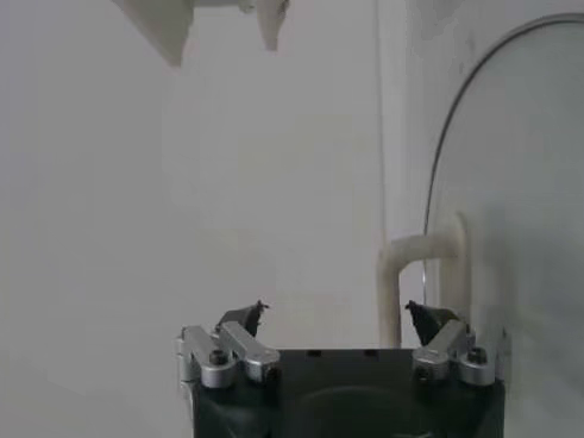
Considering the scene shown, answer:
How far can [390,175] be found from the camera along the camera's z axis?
488 millimetres

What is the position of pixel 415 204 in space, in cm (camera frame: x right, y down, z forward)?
(12.5, -1.5, 38.7)

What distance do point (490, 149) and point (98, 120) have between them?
0.521 m

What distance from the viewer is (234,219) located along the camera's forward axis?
574 millimetres

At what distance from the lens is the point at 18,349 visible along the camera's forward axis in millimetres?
575

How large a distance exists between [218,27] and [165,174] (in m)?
0.218

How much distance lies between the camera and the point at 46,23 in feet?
1.800

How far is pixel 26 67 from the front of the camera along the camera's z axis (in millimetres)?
553

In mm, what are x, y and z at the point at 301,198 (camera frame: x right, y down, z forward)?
(15, -30, 575)

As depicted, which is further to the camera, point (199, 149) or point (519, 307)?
point (199, 149)

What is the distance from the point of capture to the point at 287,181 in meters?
0.572

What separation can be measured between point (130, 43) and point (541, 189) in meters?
0.558

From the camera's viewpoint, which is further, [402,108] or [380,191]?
[380,191]

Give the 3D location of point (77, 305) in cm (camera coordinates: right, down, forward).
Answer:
(-30.5, 12.3, 57.4)

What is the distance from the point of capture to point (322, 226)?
0.578 meters

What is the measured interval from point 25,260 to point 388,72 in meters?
0.554

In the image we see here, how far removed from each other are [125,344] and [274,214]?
11.25 inches

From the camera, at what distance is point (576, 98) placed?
149 millimetres

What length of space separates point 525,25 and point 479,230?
0.119m

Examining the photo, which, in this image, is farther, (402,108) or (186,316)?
(186,316)

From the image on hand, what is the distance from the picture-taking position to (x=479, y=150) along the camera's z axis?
0.239m

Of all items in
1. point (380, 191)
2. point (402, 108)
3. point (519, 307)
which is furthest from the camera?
point (380, 191)

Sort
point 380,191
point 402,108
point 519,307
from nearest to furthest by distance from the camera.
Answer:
1. point 519,307
2. point 402,108
3. point 380,191
